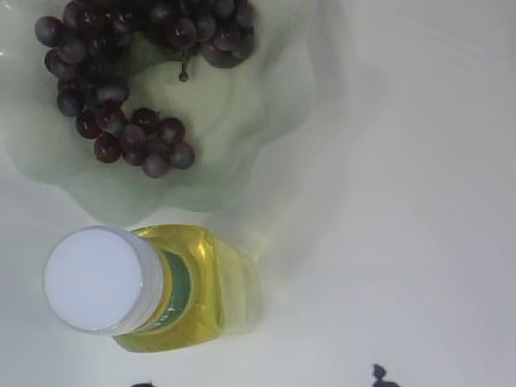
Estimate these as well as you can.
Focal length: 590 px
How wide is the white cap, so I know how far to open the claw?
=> 4.2 centimetres.
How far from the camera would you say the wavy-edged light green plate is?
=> 42.2 centimetres.
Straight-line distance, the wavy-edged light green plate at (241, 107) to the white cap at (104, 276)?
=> 24.3 centimetres.
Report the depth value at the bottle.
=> 22.9 centimetres.
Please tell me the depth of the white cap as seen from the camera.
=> 21.4 centimetres.
